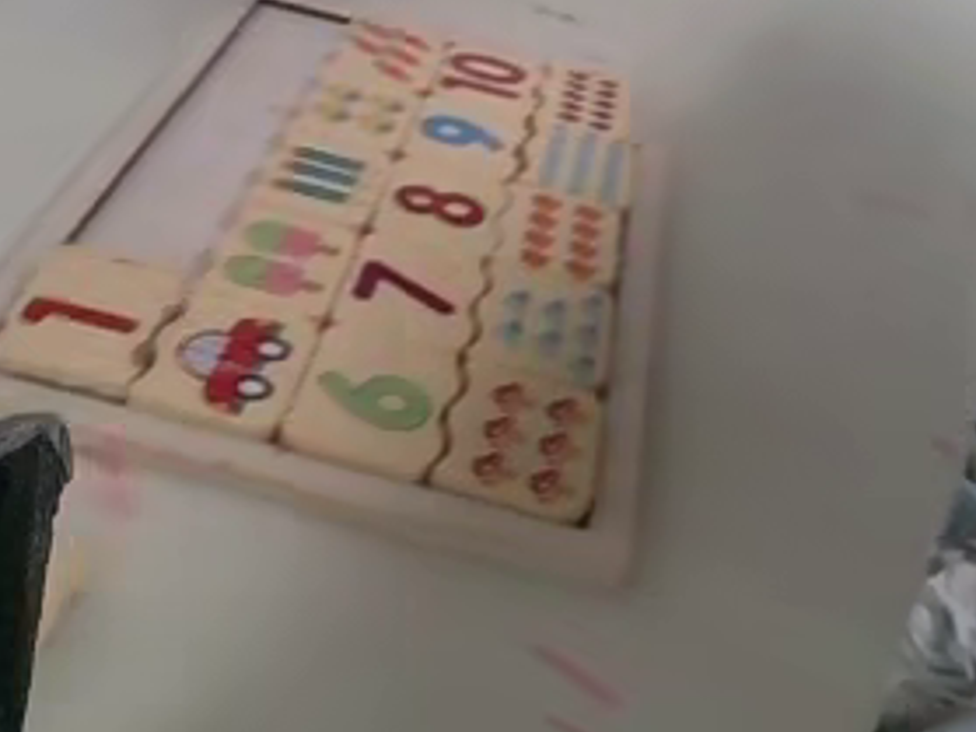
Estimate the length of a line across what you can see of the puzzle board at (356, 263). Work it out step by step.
Actual span ~ 12.8 cm
Edge pixels: (65, 191), (652, 338)
Span in the image = sqrt((652 - 65)**2 + (338 - 191)**2) = 605 px
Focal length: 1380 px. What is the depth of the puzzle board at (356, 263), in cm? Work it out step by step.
Depth = focal length * actual span / span in the image = 1380 * 12.8 / 605 = 29.2 cm
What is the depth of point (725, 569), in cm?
24.1
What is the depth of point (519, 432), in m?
0.254
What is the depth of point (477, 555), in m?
0.231
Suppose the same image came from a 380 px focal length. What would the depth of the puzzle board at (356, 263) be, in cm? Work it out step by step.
Depth = focal length * actual span / span in the image = 380 * 12.8 / 605 = 8.0 cm
